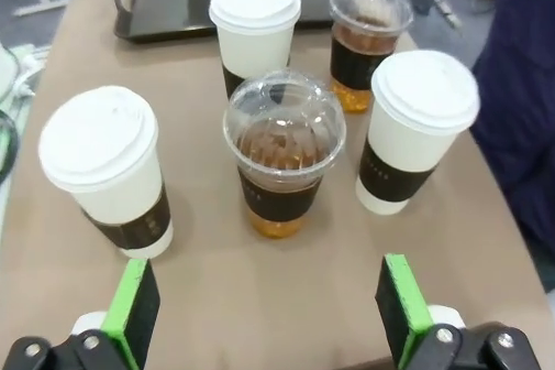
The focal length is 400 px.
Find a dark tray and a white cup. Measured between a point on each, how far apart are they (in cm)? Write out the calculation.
Dark tray: pixel (164, 9), depth ≈ 62.6 cm
White cup: pixel (254, 11), depth ≈ 34.7 cm
Gap in the image plane ≈ 20.3 cm
Depth gap = 62.6 - 34.7 = 27.9 cm
Total distance = √(gap in the image plane² + depth gap²) = √(20.3² + 27.9²) = 34.5 cm
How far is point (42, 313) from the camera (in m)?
0.327
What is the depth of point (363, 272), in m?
0.373
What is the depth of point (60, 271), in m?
0.356
